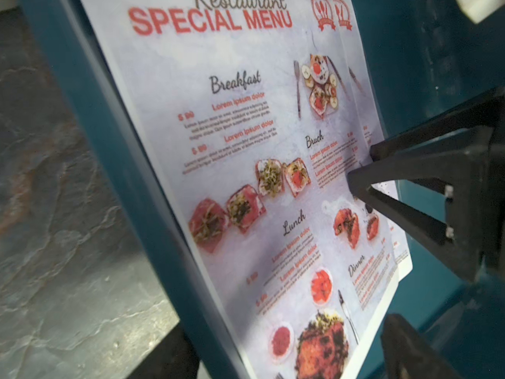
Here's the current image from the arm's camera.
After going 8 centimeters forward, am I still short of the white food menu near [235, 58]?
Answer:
nope
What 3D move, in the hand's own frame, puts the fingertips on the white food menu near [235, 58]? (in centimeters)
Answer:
It's 2.2 centimeters to the left, 8.2 centimeters up and 5.8 centimeters forward.
